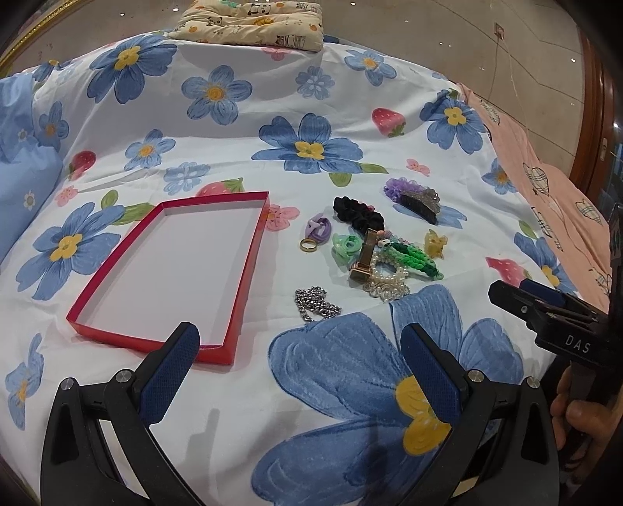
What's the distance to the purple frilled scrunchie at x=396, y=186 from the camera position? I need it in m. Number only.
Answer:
0.444
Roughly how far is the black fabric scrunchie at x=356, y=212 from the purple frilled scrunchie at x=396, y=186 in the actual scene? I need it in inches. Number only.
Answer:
6.4
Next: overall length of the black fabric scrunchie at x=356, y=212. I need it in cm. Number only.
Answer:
8.6
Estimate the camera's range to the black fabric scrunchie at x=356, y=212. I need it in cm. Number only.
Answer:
35.2
